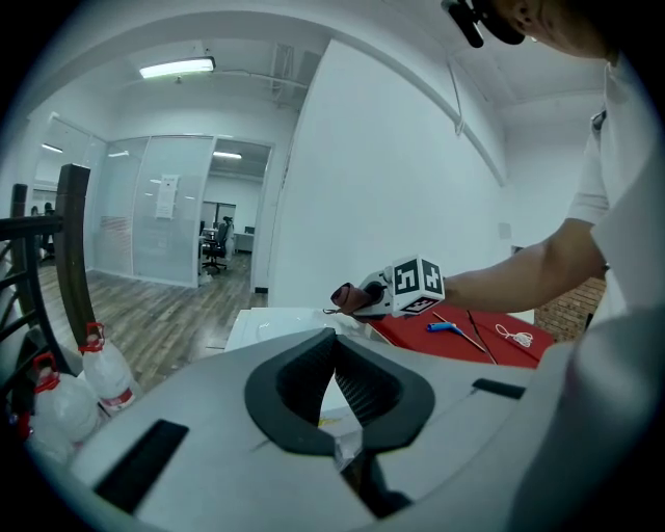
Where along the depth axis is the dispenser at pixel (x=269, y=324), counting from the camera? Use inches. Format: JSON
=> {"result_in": 11}
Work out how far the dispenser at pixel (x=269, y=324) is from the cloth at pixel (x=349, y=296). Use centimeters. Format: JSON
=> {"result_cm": 17}
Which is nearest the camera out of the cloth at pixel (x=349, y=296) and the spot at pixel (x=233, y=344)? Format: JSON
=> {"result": "spot at pixel (x=233, y=344)"}
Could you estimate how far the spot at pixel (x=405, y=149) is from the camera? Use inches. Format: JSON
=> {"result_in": 25}
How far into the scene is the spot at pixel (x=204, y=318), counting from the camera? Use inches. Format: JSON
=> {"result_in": 53}
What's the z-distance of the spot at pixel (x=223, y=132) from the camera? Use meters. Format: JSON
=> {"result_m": 1.68}
